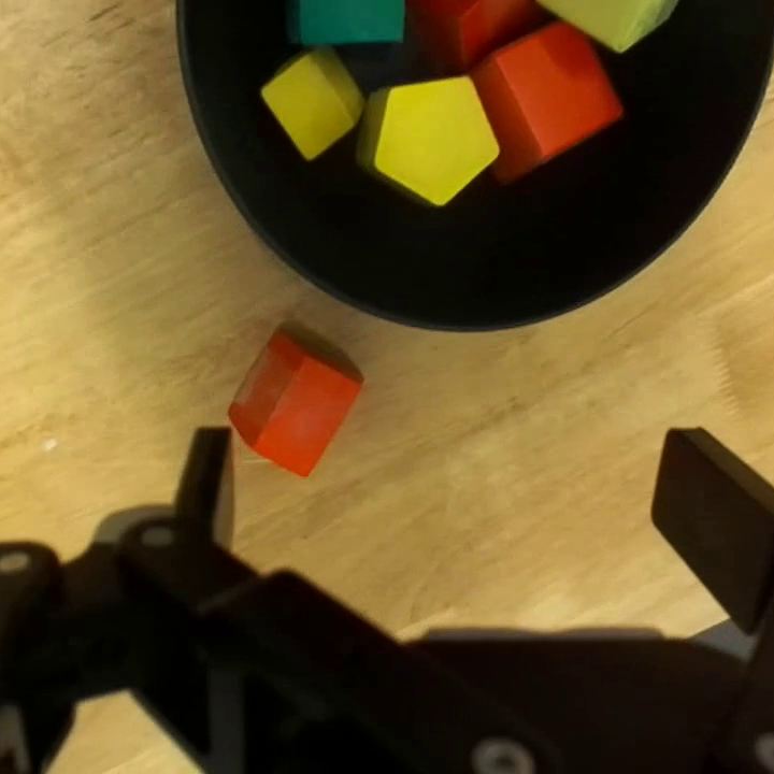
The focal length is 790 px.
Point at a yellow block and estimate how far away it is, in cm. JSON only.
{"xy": [311, 95], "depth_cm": 25.4}
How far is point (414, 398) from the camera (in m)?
0.314
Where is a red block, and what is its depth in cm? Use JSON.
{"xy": [296, 396], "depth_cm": 27.4}
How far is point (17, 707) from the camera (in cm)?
8.5
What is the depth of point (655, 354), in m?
0.321
